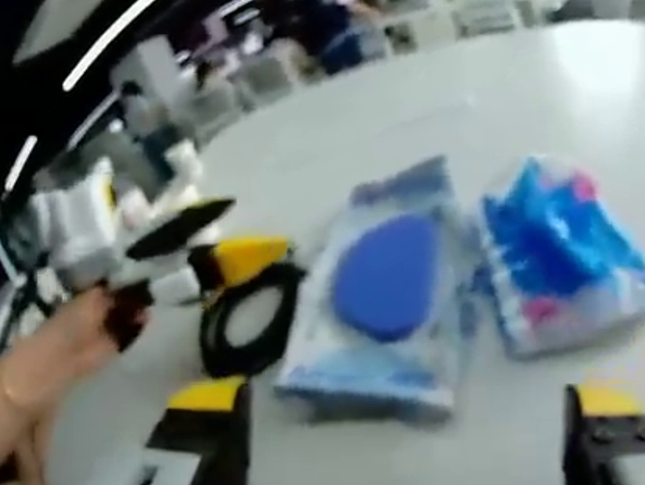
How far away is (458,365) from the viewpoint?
6.18 inches

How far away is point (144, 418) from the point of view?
9.77 inches

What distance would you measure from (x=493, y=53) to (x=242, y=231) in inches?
25.40

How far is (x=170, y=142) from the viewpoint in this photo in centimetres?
326.1

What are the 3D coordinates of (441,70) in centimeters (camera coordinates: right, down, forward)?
(23.1, -36.1, 59.1)

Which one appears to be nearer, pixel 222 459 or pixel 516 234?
pixel 222 459

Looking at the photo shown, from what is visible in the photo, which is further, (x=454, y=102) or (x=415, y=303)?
(x=454, y=102)

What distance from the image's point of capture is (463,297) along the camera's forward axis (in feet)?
0.62

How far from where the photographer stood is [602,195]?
7.55 inches

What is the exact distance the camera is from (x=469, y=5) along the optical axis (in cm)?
217.8

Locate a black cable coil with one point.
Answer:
(250, 320)

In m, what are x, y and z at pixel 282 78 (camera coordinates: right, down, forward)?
(-0.361, -1.243, 2.331)

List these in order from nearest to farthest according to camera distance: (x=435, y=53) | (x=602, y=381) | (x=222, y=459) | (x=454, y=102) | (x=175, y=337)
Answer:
1. (x=222, y=459)
2. (x=602, y=381)
3. (x=175, y=337)
4. (x=454, y=102)
5. (x=435, y=53)

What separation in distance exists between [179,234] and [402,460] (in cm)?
23.4

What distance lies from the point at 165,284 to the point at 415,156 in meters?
0.29

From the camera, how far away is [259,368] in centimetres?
23.0

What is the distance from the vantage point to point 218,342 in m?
0.26

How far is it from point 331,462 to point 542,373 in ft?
0.42
